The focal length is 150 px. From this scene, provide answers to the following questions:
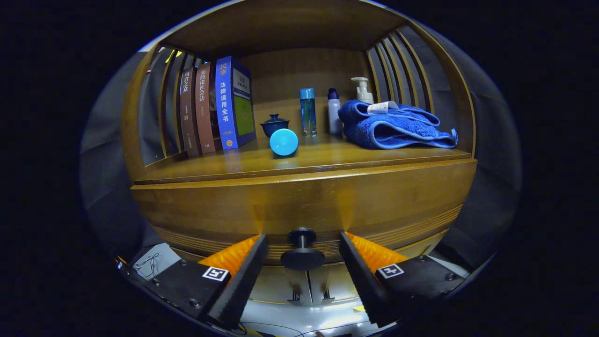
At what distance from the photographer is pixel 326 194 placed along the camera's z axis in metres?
0.120

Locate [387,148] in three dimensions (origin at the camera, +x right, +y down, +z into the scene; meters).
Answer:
(0.102, -0.037, 0.165)

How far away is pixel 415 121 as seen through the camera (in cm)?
15.8

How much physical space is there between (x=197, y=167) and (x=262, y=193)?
0.394 feet

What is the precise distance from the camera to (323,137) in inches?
12.21

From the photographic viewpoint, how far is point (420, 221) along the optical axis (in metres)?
0.136

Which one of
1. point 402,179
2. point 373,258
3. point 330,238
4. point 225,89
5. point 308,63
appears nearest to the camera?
point 373,258

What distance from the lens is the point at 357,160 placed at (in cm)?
13.3

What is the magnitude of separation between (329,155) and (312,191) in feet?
0.198

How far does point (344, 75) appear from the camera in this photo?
0.377 m

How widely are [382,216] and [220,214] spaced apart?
0.155 meters

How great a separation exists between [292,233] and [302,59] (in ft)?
1.738

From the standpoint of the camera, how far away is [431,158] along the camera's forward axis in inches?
4.83

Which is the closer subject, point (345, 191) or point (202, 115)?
point (345, 191)

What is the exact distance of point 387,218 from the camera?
0.132 metres

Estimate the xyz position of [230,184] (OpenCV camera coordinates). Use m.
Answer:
(-0.062, 0.009, 0.119)

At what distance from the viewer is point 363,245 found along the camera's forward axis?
0.106 meters

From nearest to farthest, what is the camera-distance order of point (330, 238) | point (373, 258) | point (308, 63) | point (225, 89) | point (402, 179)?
point (373, 258) < point (402, 179) < point (330, 238) < point (225, 89) < point (308, 63)

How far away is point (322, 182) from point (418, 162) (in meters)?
0.105

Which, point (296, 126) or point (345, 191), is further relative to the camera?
point (296, 126)

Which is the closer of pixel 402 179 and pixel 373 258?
pixel 373 258

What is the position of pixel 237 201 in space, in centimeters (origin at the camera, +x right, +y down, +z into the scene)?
(-5.6, 2.6, 12.1)
